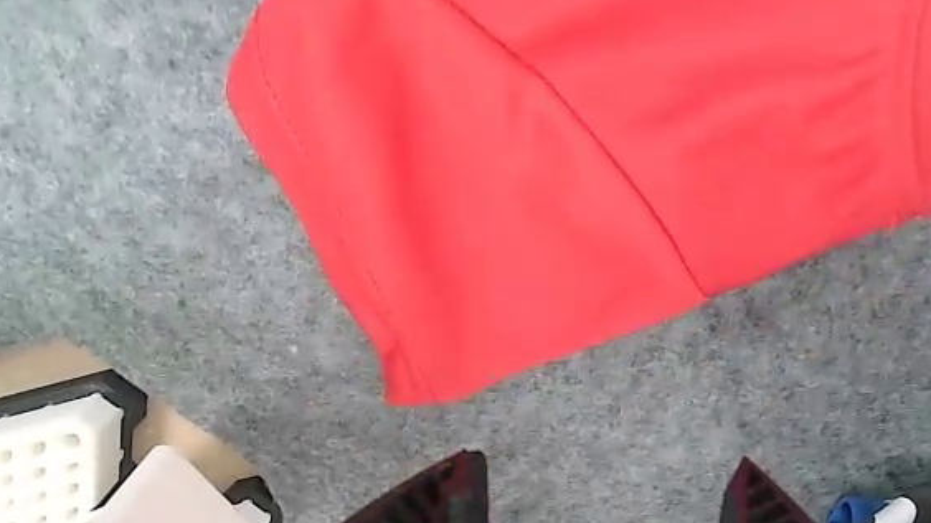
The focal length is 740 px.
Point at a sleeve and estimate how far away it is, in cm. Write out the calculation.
Pixel: (472, 203)
Opposite edges: (307, 230), (557, 95)
Apparent size = √((557 − 307)² + (230 − 95)²) = 284 px
Physical size ≈ 7.7 cm
Distance from the camera = focal length × physical size / apparent size = 740 × 7.7 / 284 = 20.1 cm
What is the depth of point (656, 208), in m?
0.203
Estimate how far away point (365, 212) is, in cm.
20.1
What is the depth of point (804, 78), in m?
0.188
